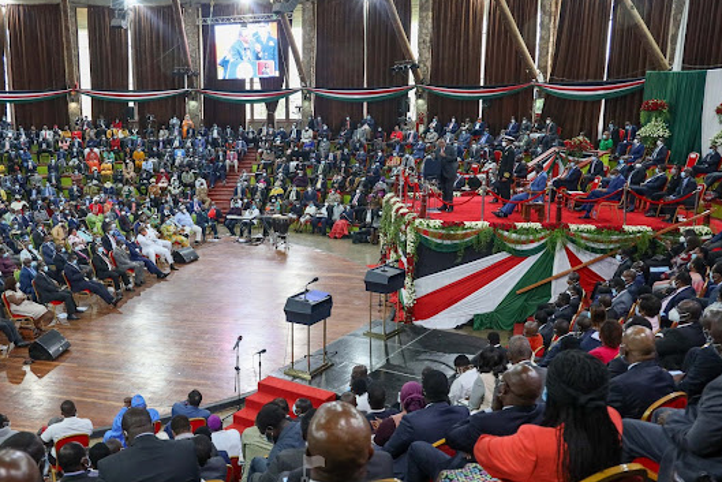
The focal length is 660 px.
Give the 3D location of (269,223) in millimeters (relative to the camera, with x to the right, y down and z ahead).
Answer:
(-2164, -414, 15506)

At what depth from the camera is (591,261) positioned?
9003 mm

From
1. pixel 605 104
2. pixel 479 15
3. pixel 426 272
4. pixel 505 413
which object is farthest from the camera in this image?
pixel 479 15

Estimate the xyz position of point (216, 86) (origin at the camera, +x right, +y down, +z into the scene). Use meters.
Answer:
(-5.07, -5.38, 23.09)

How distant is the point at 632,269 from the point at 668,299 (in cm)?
134

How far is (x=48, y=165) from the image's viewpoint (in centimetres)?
1793

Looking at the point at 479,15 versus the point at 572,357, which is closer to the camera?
the point at 572,357

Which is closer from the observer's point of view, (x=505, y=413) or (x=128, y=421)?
(x=505, y=413)

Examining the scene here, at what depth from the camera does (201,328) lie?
9250 millimetres

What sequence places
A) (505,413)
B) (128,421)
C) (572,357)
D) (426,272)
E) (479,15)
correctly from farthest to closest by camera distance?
(479,15)
(426,272)
(128,421)
(505,413)
(572,357)

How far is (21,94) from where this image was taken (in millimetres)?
20749

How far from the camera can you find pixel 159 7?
74.3 ft

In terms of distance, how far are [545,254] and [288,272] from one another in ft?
16.7

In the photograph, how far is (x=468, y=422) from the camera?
274 centimetres

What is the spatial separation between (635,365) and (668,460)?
2.99ft

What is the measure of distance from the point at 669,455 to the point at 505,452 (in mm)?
859

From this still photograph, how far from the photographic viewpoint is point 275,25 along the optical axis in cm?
2177

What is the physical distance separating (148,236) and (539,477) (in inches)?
461

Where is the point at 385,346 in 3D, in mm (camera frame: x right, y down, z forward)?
(317, 1387, 8698)

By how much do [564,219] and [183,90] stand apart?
1602 centimetres

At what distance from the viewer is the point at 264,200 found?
1765 centimetres

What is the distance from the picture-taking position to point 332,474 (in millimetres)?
1740

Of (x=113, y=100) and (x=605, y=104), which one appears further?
(x=113, y=100)
